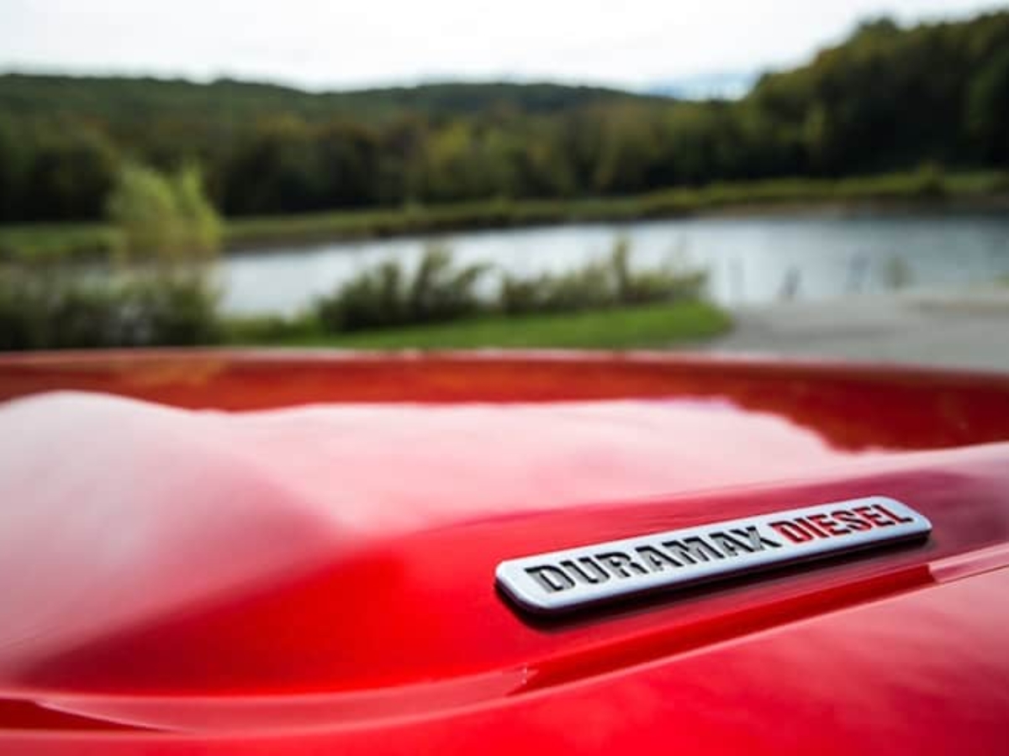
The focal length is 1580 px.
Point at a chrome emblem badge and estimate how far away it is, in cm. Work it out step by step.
Location: (705, 553)
Endpoints: (499, 586), (923, 517)
Apparent size = √((923 - 499)² + (586 - 517)²) = 430 px
True size ≈ 18.0 cm
Depth = focal length × true size / apparent size = 1580 × 18.0 / 430 = 66.1 cm
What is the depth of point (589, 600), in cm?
65.7
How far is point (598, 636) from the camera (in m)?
0.655
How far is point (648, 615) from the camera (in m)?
0.657
